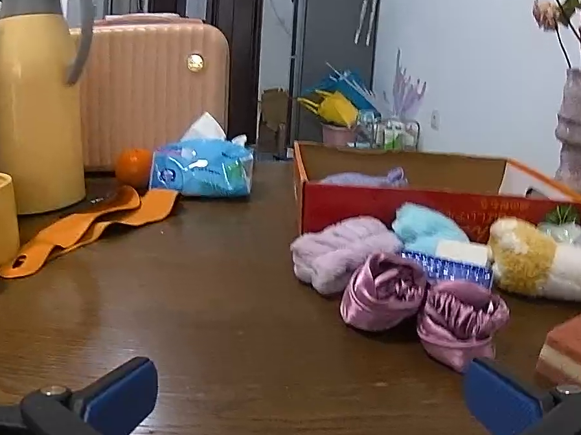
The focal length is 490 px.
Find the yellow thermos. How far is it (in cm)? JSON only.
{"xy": [34, 94], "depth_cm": 48.2}
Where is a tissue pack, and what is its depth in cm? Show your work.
Pixel: (202, 166)
Opposite edges: (155, 151), (254, 162)
Size in the image = √((254 − 155)² + (162 − 151)²) = 100 px
True size ≈ 13.0 cm
Depth = focal length × true size ÷ size in the image = 490 × 13.0 ÷ 100 = 63.7 cm
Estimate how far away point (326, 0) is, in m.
2.959
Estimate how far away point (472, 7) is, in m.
1.687
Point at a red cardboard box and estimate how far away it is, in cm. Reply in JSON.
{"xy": [438, 204], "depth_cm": 47.1}
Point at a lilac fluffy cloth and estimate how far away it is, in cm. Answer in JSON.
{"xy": [338, 250], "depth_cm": 39.0}
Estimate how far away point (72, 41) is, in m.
0.506
